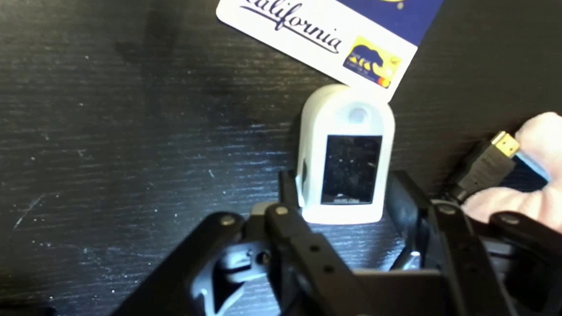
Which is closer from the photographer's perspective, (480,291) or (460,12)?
(480,291)

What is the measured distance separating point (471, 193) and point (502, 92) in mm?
55

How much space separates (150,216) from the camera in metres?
0.180

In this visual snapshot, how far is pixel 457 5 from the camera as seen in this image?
170mm

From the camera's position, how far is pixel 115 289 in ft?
0.624

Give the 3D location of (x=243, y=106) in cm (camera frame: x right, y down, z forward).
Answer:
(-1.8, -2.5, 17.0)

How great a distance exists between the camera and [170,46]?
0.158 m

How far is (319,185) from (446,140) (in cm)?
8.3

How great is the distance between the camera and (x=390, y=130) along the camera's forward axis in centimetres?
15.3

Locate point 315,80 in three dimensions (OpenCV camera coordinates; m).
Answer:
(0.017, -0.037, 0.172)

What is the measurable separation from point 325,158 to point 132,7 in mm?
104

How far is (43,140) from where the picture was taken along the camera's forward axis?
16.2 cm

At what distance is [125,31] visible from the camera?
0.153 m

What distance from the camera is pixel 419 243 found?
139 millimetres

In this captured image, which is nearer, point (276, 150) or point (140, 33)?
point (140, 33)

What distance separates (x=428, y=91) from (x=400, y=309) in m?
0.129

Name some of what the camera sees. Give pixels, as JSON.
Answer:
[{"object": "cable plug", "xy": [487, 166]}]
